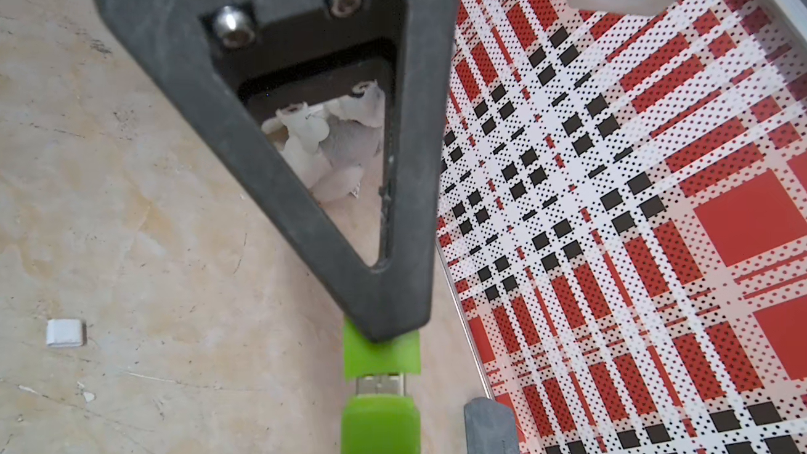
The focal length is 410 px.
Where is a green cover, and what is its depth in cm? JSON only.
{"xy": [383, 355], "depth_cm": 9.2}
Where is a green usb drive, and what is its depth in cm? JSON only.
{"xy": [381, 444], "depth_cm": 9.1}
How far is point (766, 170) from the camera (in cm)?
41.2
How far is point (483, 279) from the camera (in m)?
0.653
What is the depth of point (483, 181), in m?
0.650
